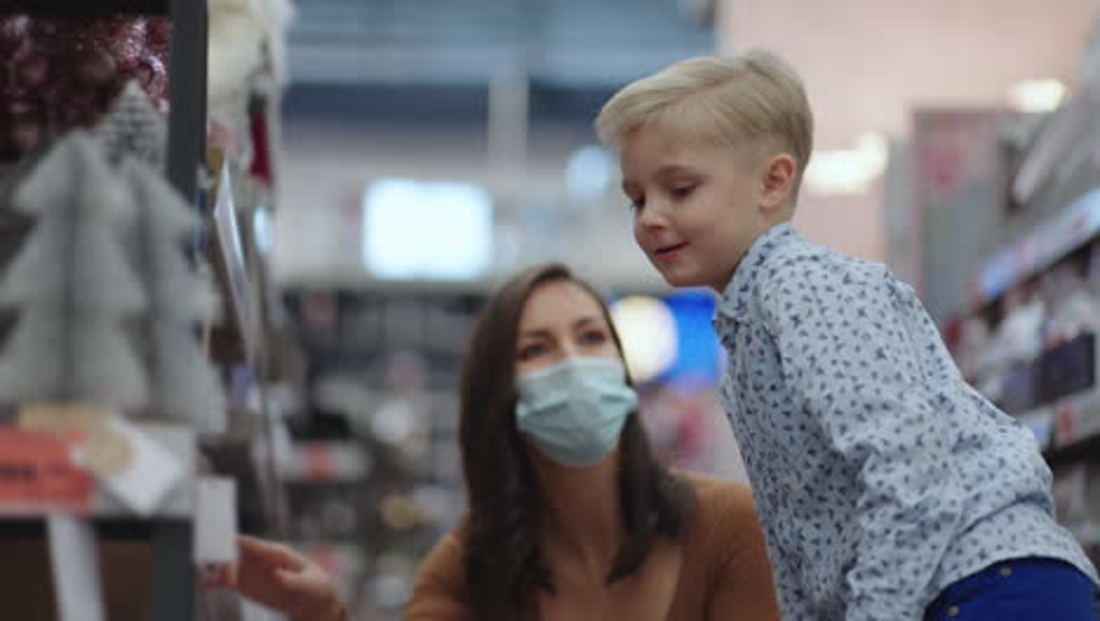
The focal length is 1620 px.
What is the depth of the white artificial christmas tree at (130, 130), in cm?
182.8
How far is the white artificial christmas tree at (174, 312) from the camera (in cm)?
159.6
